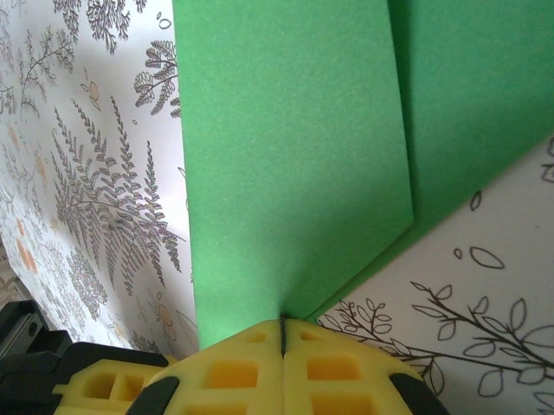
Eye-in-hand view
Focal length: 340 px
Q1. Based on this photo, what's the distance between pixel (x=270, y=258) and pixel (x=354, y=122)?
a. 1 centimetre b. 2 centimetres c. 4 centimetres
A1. c. 4 centimetres

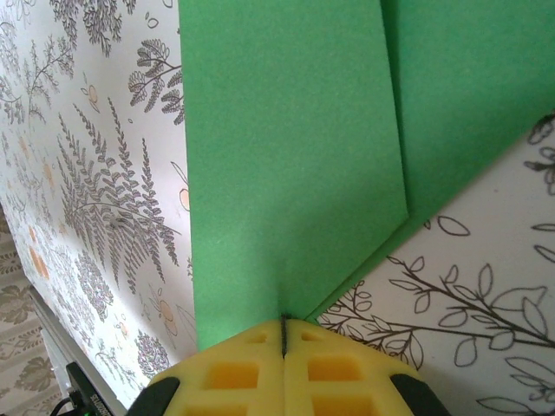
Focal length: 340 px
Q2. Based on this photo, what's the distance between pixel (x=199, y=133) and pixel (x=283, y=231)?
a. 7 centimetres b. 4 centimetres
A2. b. 4 centimetres

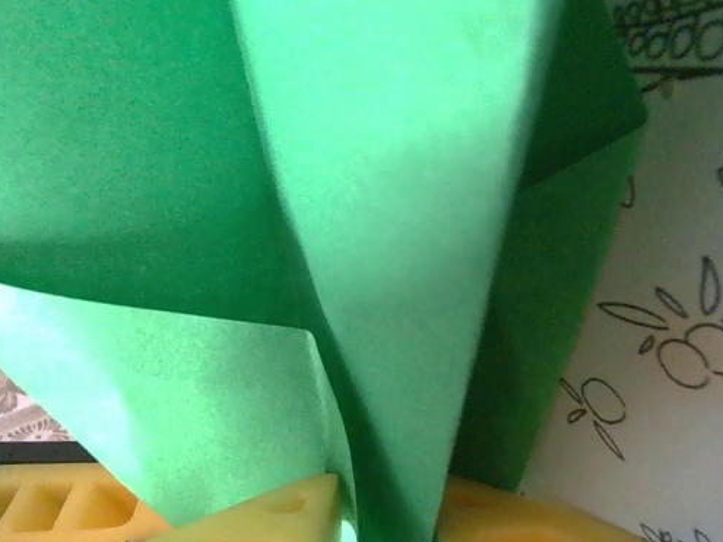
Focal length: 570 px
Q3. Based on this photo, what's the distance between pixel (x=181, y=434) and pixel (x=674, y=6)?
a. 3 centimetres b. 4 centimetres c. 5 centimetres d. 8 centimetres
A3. d. 8 centimetres

